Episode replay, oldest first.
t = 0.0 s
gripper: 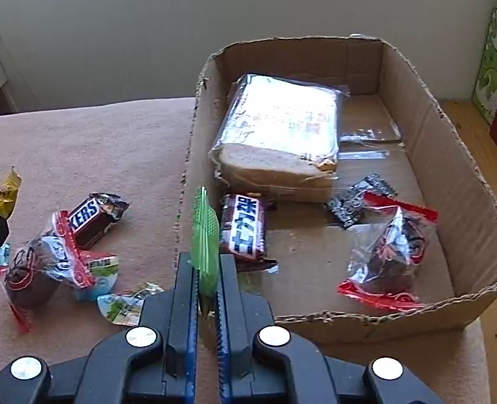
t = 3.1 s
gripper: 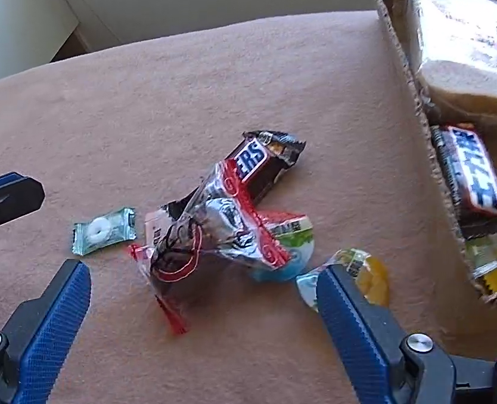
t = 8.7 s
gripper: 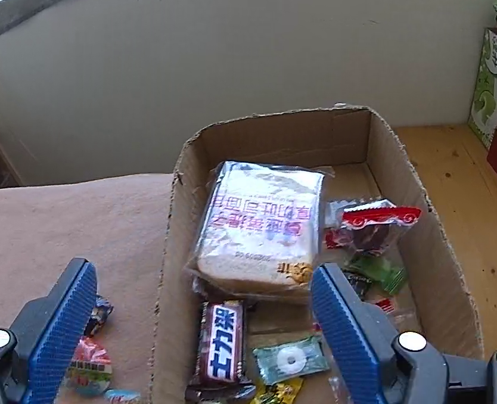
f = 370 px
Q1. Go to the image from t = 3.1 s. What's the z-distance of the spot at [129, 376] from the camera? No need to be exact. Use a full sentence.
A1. The z-distance from the camera to the spot at [129, 376] is 0.17 m.

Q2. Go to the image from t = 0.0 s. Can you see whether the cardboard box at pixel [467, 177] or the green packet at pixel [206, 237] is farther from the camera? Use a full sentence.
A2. Of the cardboard box at pixel [467, 177] and the green packet at pixel [206, 237], the one farther from the camera is the cardboard box.

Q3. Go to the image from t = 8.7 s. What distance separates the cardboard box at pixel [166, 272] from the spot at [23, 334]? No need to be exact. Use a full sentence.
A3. The distance from the cardboard box at pixel [166, 272] to the spot at [23, 334] is 0.15 m.

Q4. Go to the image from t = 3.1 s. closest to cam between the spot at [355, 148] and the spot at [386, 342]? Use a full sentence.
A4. Between the spot at [355, 148] and the spot at [386, 342], the one closer to the camera is the spot at [386, 342].

